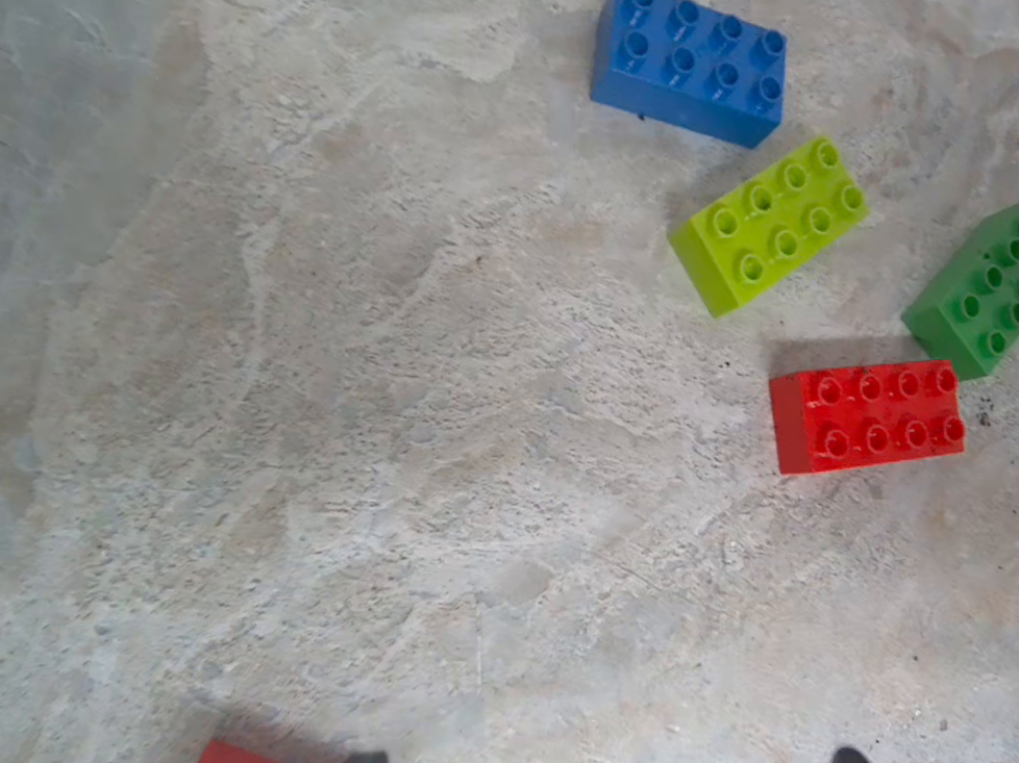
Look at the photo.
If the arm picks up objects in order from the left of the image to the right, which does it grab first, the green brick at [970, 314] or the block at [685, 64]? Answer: The block.
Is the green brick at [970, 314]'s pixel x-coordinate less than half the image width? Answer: No.
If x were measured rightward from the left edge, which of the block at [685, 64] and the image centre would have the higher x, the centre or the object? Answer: The object.
